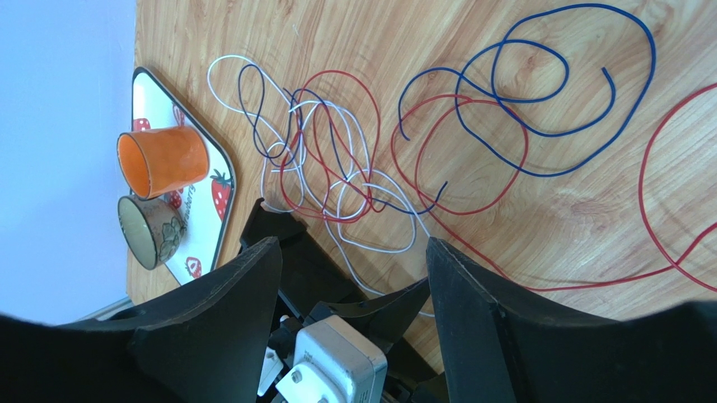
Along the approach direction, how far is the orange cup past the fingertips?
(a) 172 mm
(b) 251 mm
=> b
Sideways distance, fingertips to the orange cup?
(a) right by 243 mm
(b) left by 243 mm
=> b
